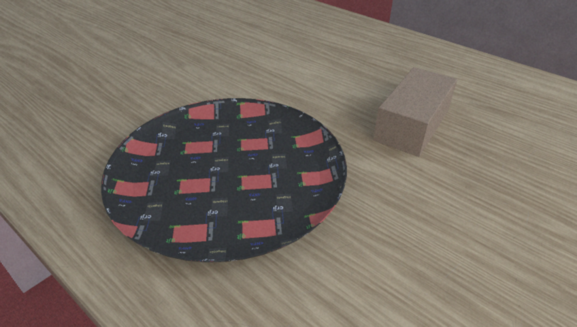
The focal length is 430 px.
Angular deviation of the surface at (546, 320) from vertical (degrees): 90°
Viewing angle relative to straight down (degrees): 49°
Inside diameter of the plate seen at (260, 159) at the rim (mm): 267 millimeters
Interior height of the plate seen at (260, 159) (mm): 15 millimeters
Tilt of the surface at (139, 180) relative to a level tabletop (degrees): 0°
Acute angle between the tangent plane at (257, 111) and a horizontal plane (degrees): 23°
